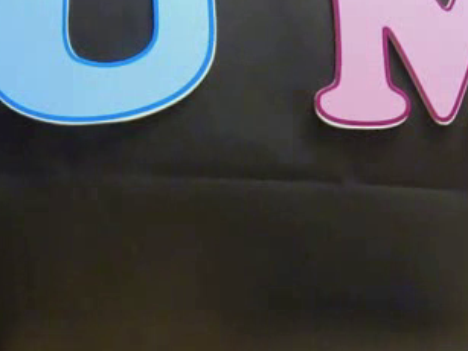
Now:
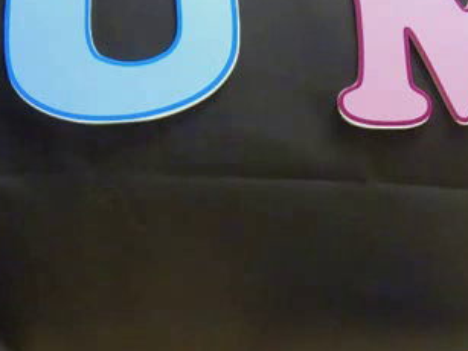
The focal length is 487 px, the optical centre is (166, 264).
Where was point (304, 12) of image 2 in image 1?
[282, 12]
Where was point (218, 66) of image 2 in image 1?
[195, 66]
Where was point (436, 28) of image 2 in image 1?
[416, 27]
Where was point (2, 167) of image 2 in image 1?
out of view
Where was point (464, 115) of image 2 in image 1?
[443, 115]
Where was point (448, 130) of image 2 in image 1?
[427, 130]
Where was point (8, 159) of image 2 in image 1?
out of view
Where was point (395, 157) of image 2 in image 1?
[373, 158]
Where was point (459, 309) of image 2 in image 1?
[439, 309]
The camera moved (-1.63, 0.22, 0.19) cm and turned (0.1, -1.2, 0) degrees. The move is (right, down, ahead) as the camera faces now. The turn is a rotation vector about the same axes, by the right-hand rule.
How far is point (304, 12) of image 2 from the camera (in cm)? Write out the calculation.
Same point in image 1: (282, 12)
Lens distortion: too large to triangulate
Estimated depth ≈ 51.6 cm
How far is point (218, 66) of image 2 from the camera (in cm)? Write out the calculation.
Same point in image 1: (195, 66)
Lens distortion: too large to triangulate
Estimated depth ≈ 54.1 cm
